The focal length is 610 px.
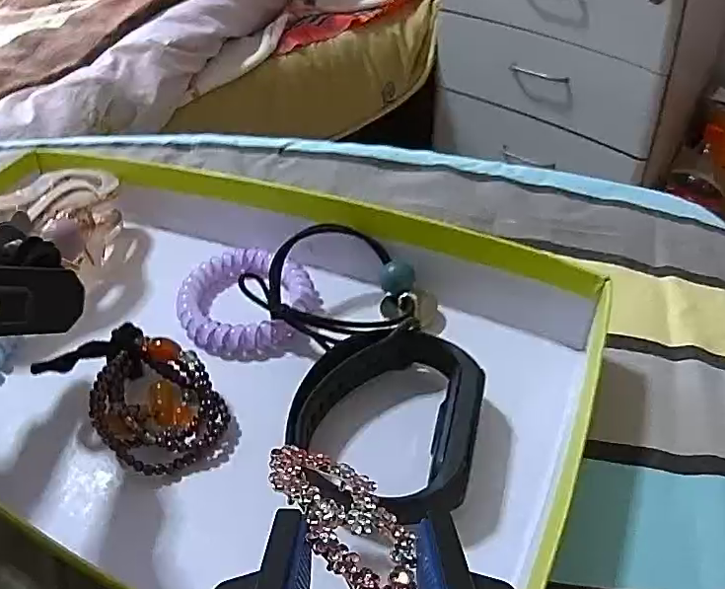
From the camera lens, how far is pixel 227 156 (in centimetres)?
31.8

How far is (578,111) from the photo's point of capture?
0.856 meters

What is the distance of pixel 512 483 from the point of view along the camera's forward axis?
0.551ft

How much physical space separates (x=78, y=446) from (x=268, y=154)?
0.193m

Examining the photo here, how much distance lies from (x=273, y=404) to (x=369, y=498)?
2.61 inches

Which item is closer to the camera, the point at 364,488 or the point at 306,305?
the point at 364,488

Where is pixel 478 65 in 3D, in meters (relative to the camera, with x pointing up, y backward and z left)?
(0.375, -0.928, -0.186)

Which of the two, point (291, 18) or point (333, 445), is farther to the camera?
point (291, 18)

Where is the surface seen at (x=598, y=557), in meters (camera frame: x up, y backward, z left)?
(-0.072, -0.149, -0.067)

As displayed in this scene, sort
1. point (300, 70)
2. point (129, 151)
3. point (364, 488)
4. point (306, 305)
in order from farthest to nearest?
1. point (300, 70)
2. point (129, 151)
3. point (306, 305)
4. point (364, 488)

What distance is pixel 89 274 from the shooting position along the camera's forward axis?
232 millimetres

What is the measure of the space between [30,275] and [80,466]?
0.062 metres

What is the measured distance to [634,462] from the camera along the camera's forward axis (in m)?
0.174

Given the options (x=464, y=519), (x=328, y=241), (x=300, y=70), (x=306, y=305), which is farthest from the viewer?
(x=300, y=70)

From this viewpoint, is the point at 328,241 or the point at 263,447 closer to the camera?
the point at 263,447

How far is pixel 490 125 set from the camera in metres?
0.978

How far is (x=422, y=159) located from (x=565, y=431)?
7.05 inches

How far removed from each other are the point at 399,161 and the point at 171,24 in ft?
1.746

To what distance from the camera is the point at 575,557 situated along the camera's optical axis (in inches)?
5.89

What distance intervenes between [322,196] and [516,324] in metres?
0.085

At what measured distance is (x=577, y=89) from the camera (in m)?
0.836

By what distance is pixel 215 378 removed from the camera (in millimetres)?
197

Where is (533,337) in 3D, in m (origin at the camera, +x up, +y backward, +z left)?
(-0.015, -0.214, -0.062)
